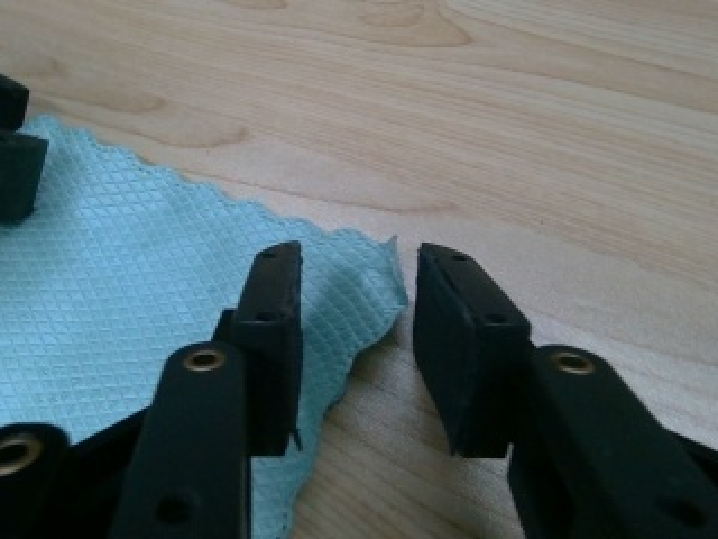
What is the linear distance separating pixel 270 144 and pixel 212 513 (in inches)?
4.54

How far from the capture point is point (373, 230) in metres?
0.126

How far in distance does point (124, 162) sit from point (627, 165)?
132 mm

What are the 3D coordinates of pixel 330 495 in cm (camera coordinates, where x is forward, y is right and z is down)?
(9.8, -0.6, 4.5)

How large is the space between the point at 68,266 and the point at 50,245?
11 mm

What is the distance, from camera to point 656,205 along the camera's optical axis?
0.125m

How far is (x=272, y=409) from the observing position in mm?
71

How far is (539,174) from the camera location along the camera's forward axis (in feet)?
0.431

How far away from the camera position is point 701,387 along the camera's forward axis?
0.104 metres

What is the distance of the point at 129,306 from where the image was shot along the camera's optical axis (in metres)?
0.114

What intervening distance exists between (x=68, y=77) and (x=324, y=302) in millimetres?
137

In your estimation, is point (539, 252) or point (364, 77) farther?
point (364, 77)

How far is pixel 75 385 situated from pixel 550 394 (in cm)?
8.9

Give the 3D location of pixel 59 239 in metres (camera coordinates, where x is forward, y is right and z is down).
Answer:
(0.121, -0.078, -0.008)

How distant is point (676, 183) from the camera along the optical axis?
12.8 cm

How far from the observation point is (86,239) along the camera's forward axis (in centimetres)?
11.8

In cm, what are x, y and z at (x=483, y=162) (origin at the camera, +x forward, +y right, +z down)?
(13.4, 3.3, -2.9)

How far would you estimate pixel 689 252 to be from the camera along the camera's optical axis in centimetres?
11.8

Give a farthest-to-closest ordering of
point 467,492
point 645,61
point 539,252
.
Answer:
point 645,61
point 539,252
point 467,492

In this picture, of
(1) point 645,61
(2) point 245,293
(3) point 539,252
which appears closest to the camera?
(2) point 245,293

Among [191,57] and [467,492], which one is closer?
[467,492]

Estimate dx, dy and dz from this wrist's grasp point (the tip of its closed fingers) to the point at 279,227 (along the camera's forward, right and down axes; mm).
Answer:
(0, -18, -16)

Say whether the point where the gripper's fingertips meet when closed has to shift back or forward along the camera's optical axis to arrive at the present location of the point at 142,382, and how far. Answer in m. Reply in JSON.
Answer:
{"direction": "back", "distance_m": 0.018}

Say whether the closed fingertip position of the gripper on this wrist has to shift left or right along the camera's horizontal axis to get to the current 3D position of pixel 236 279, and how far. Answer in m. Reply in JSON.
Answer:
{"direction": "left", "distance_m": 0.027}

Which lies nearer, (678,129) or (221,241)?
(221,241)

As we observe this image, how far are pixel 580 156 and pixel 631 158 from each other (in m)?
0.013

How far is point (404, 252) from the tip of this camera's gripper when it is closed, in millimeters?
18
